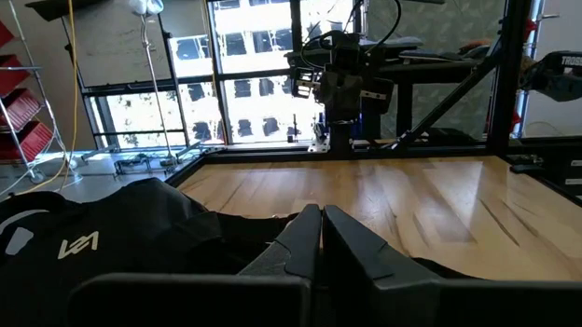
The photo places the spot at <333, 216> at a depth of 9.1 centimetres.
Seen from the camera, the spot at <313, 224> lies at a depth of 8.5 centimetres.
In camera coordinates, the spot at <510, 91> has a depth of 66.8 centimetres.
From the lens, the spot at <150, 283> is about 3.5 centimetres away.
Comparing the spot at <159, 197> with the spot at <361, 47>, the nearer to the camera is the spot at <159, 197>.
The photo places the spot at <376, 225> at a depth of 46.8 centimetres.
